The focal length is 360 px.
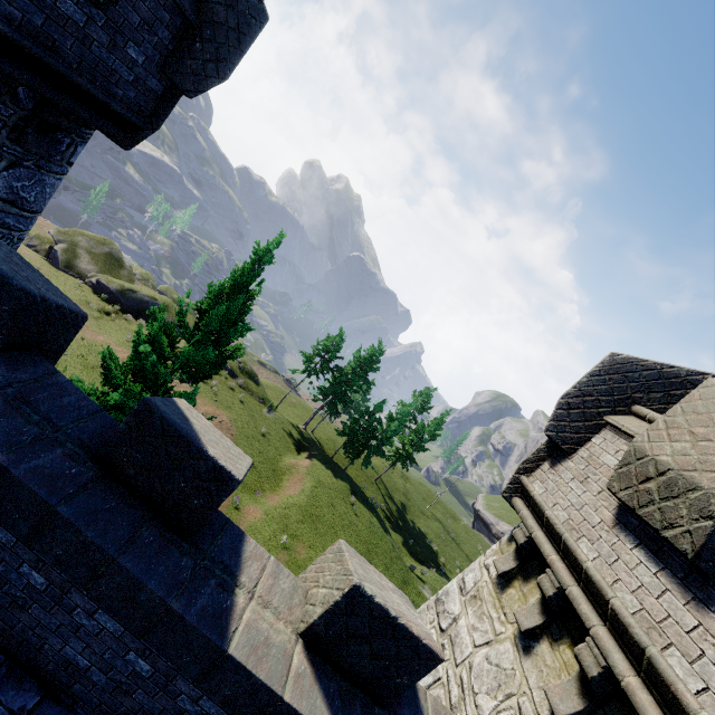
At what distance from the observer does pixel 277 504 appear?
88.2 feet

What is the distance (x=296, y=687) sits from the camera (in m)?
3.58

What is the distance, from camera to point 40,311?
4.09 m

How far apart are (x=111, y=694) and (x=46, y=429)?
275 centimetres

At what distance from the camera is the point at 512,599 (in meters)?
5.42

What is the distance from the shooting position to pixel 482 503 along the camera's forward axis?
2788 inches

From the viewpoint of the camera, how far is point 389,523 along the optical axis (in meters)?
40.6

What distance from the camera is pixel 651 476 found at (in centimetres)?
405

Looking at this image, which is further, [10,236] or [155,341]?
[155,341]

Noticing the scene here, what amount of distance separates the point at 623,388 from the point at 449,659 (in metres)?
5.10

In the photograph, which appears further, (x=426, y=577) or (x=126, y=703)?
(x=426, y=577)

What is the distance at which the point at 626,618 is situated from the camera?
11.8 feet

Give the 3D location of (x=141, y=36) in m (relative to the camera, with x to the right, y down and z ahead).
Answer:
(-2.99, -4.44, 4.94)

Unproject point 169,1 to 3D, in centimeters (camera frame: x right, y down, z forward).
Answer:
(-258, -487, 489)

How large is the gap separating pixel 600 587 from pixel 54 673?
5.82 meters

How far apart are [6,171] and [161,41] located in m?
2.99

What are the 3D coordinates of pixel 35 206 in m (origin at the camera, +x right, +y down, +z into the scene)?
(-5.46, -2.56, 6.05)

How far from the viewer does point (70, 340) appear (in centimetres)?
492

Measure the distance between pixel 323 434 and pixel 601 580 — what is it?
42984 mm

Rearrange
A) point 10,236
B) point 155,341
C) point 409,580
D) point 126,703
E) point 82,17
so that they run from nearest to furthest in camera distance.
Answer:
point 126,703
point 82,17
point 10,236
point 155,341
point 409,580

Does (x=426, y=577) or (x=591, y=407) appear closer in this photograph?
(x=591, y=407)

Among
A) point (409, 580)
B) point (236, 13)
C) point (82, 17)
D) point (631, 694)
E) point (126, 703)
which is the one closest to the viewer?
point (631, 694)

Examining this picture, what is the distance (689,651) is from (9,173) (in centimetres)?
996
